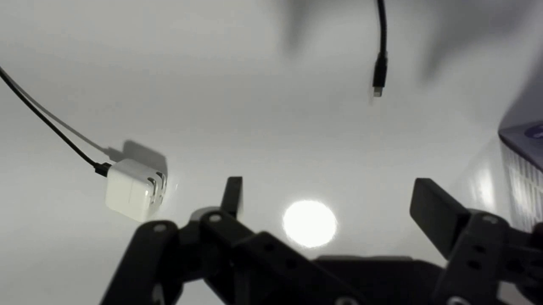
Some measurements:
Is it the point at [312, 263] or the point at [158, 149] that's closer to the camera?
the point at [312, 263]

What distance separates the point at [408, 148] from the camera?
23.4 cm

Checking: how far is the point at [420, 241] from my camera right now?
25.6 cm

